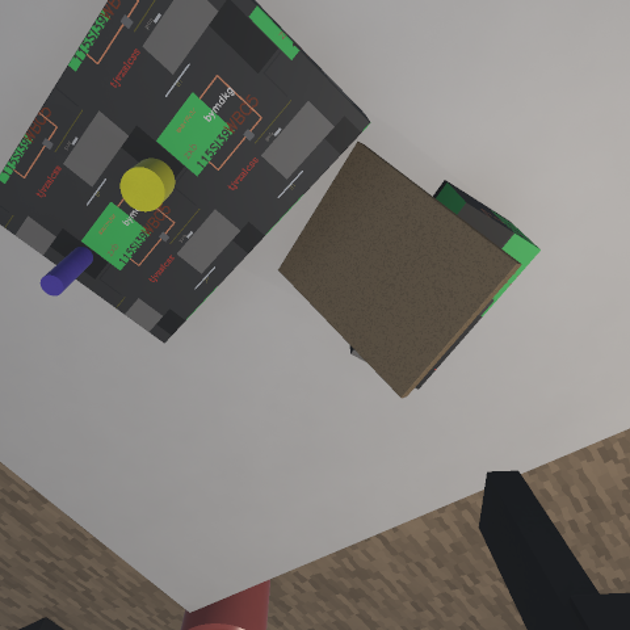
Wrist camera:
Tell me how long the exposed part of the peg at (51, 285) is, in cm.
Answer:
4.1
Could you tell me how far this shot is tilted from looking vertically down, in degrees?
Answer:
28
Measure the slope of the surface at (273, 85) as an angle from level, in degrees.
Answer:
0
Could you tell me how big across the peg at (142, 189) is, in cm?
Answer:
2.3
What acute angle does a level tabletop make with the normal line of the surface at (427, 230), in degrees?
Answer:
47
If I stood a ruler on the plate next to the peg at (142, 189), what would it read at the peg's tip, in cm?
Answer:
2.2
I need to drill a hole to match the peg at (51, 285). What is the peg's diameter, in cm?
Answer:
1.2
